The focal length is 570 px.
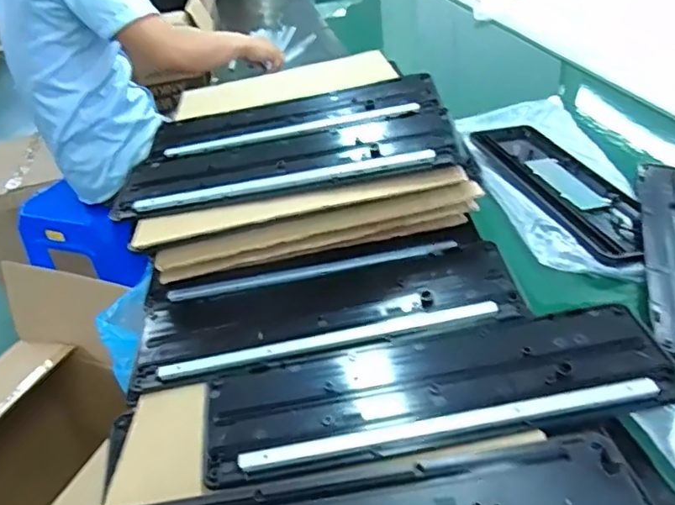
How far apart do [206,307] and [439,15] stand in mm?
1864

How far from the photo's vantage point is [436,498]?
36.3 cm

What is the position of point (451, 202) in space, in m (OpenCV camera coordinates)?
(0.110, -0.048, 0.551)

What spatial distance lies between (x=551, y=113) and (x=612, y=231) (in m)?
0.33

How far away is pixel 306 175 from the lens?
0.55 meters

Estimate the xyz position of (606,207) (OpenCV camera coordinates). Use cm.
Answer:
(33.5, -5.5, 72.1)

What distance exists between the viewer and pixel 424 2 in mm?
2248

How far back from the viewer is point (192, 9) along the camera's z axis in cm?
169.7

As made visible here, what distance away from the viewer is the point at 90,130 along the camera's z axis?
117.2cm

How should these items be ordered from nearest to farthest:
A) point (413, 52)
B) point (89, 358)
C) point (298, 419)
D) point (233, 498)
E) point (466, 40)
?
point (233, 498)
point (298, 419)
point (89, 358)
point (466, 40)
point (413, 52)

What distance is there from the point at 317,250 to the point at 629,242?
0.37 metres

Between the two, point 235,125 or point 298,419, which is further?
point 235,125

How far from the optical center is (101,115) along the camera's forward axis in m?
1.19

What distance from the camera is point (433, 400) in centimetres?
43.6

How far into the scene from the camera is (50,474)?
995 mm

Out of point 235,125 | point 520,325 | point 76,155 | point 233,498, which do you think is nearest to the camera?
point 233,498

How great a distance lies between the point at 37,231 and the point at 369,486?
126.3cm

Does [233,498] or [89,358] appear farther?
[89,358]

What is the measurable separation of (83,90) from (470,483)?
109.3cm

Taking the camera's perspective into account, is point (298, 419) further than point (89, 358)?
No

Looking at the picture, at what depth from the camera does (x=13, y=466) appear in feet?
3.17

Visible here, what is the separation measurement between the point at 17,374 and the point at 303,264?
0.76m

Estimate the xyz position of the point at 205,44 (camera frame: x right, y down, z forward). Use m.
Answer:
(-0.259, -0.410, 1.115)
